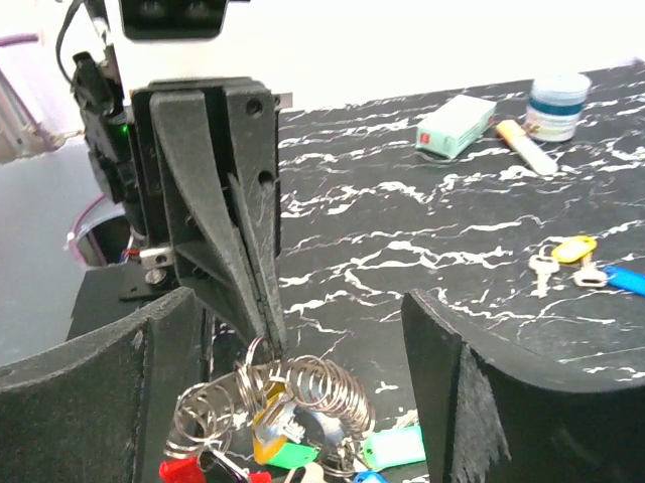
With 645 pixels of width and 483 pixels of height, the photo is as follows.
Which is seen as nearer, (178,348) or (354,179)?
(178,348)

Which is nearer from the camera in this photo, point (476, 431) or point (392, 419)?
point (476, 431)

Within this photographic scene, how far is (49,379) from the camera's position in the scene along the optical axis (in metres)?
0.071

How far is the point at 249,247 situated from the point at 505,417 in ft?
0.458

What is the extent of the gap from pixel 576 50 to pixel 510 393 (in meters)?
0.845

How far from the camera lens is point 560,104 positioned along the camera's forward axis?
535 mm

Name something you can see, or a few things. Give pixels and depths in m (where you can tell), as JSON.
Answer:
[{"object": "keyring", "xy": [300, 386]}, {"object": "yellow key", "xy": [574, 249], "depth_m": 0.411}, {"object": "blue key", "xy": [633, 283], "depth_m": 0.375}, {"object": "green key", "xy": [392, 445], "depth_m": 0.287}]

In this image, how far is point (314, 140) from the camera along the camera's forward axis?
0.622 metres

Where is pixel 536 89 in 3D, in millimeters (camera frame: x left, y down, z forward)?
(-270, -192, 550)

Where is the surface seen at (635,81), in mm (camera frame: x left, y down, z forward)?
(-497, -255, 692)

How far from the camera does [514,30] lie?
0.696m

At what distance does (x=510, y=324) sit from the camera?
1.169 ft

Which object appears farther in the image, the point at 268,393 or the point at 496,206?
the point at 496,206

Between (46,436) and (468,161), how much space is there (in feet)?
1.795

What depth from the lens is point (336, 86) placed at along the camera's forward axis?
0.709 meters

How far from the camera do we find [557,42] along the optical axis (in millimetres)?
718

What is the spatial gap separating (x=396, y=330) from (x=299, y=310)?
0.086 m

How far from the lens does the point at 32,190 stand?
58.0 centimetres
